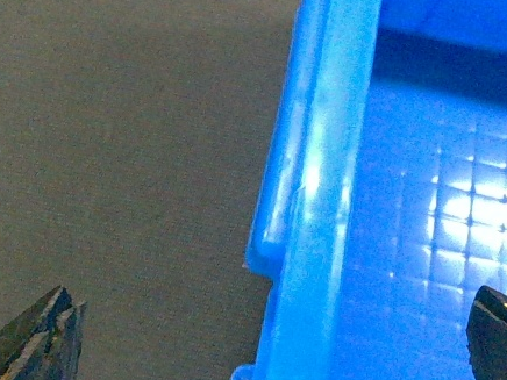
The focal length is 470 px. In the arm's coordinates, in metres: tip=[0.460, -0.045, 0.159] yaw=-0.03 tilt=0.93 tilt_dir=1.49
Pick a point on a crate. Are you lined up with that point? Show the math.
Crate: pixel (429, 176)
Where the gripper would land if lowered vertically: (273, 311)
Gap right in the image ~ 0.127 m
Gap up in the image ~ 0.111 m
Image right, in the arm's axes = (cos(yaw), sin(yaw)) = (cos(-0.03), sin(-0.03)) = (1.000, -0.030)
Image up, in the arm's axes = (-sin(yaw), cos(yaw)) = (0.030, 1.000)
Move = gap right * image right + gap up * image up = 0.127 * (1.000, -0.030) + 0.111 * (0.030, 1.000) = (0.130, 0.107) m
Target = tip + move = (0.460, -0.045) + (0.130, 0.107) = (0.590, 0.062) m
Length of the move = sqrt(0.130**2 + 0.107**2) = 0.168 m
Lined up (within 0.02 m)? 0.168 >= 0.02, so no
